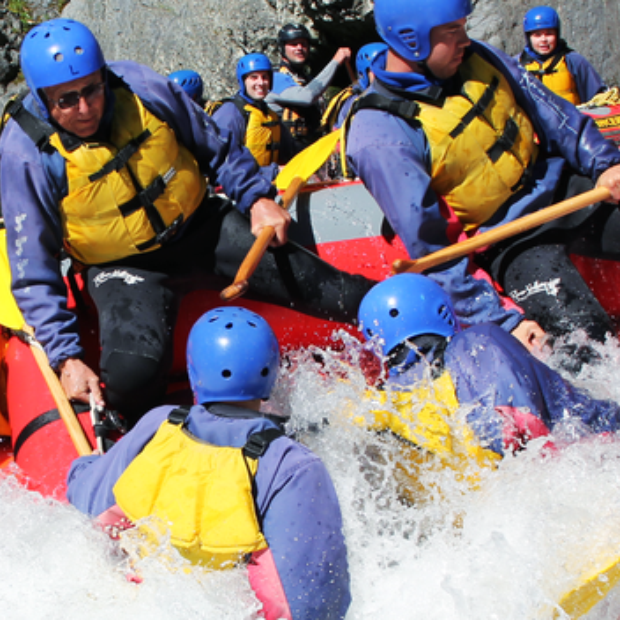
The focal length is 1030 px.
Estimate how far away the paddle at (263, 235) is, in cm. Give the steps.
Edge pixels: (304, 178), (227, 301)
Physical size ≈ 42.2 cm
Size in pixels = √((304 − 227)² + (301 − 178)²) = 145 px
Depth = focal length × physical size ÷ size in pixels = 1030 × 42.2 ÷ 145 = 299.8 cm
